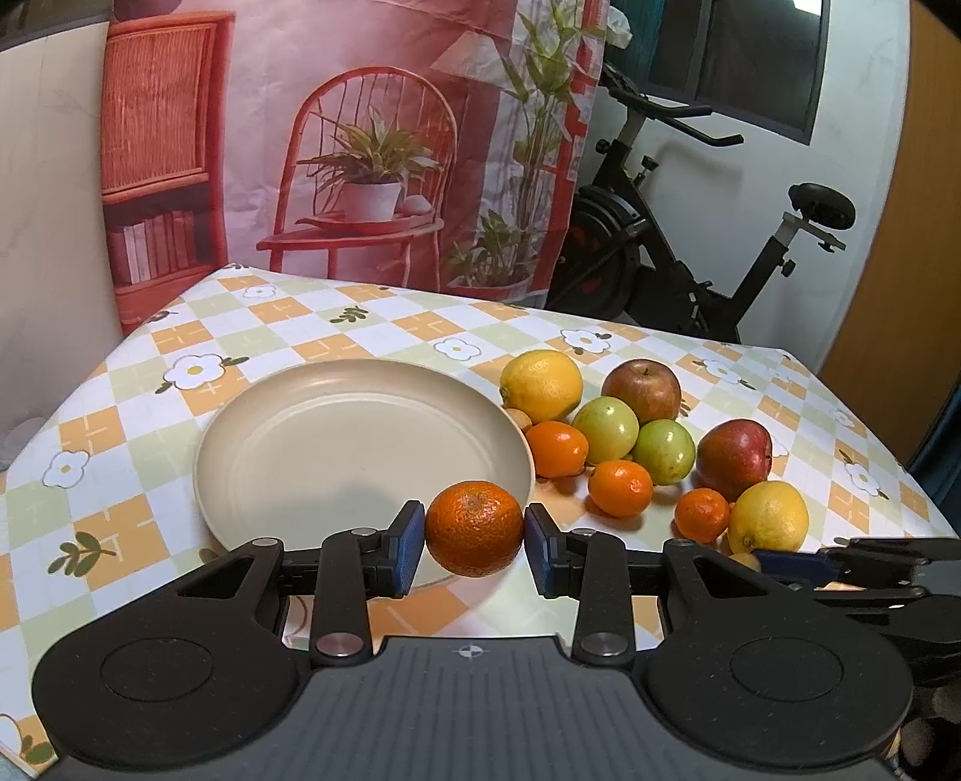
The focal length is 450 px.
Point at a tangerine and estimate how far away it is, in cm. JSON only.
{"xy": [475, 526], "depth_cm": 14.7}
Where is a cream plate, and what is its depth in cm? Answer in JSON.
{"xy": [337, 445], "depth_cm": 27.6}
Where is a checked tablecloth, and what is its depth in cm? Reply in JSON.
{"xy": [151, 529], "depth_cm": 19.7}
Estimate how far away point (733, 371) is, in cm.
49.3
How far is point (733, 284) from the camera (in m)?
1.307
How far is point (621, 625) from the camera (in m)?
0.065
